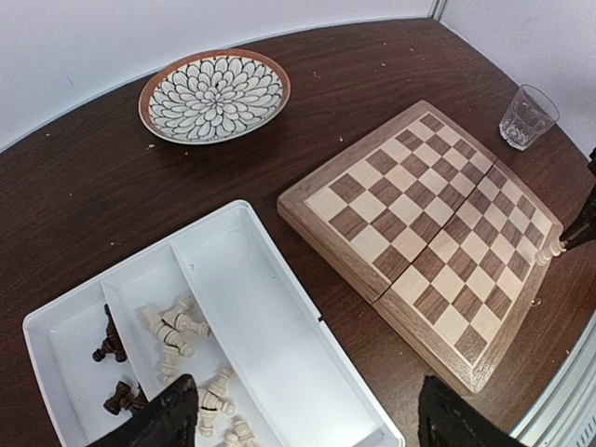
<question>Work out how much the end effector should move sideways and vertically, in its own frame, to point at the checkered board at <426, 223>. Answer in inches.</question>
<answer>5.0 in to the right / 1.5 in down.</answer>
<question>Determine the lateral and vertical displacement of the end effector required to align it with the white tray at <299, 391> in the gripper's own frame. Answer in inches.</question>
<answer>0.3 in to the left / 5.9 in down.</answer>
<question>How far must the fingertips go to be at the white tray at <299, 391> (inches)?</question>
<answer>Roughly 7.4 in.</answer>
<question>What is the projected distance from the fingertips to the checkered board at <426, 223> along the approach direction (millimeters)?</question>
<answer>Roughly 236 mm.</answer>
